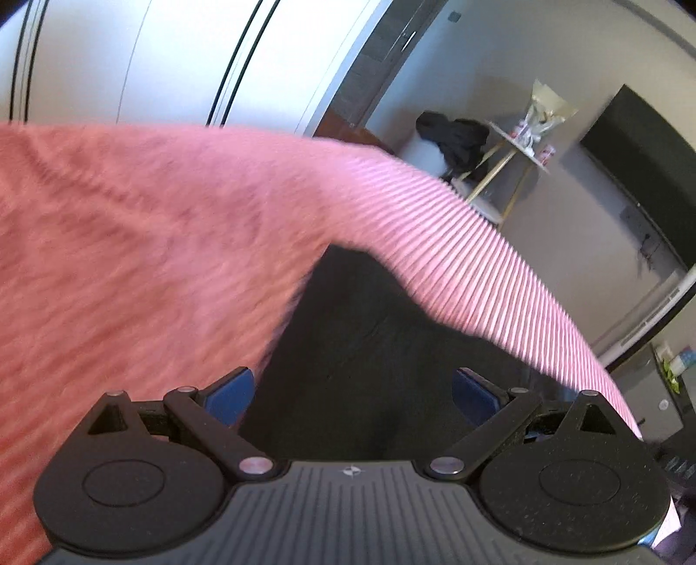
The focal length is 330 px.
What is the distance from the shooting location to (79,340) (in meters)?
0.161

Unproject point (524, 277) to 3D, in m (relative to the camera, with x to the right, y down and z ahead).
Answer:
(0.351, -0.048, 0.609)

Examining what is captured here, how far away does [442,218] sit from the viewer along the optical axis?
57.3 cm

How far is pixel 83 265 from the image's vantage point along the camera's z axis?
0.624 ft

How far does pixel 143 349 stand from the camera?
0.185 metres

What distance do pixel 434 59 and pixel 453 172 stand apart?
45.88 inches

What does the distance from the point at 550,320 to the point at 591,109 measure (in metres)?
1.856

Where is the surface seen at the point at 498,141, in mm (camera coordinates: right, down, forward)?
(916, -994, 1746)

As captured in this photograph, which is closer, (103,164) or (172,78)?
(103,164)

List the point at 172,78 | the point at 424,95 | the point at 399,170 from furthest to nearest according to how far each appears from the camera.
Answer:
the point at 424,95, the point at 172,78, the point at 399,170

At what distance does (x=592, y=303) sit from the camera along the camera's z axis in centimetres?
165.3

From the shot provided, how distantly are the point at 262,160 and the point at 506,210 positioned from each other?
1.886 m

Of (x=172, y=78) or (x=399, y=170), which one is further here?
(x=172, y=78)

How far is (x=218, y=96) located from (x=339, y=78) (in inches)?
22.91

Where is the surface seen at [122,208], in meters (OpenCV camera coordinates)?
(-0.208, -0.084, 0.240)

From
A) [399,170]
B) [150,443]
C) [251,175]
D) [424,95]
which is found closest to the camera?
[150,443]

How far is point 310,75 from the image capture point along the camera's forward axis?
1213 mm

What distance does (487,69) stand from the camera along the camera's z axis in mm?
1821

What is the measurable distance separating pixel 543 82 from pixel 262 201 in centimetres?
227.8

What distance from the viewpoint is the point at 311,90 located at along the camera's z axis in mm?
1283

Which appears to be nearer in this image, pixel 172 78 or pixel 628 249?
pixel 172 78

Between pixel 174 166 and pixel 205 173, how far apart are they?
0.040 m

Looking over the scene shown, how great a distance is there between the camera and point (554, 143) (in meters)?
1.637
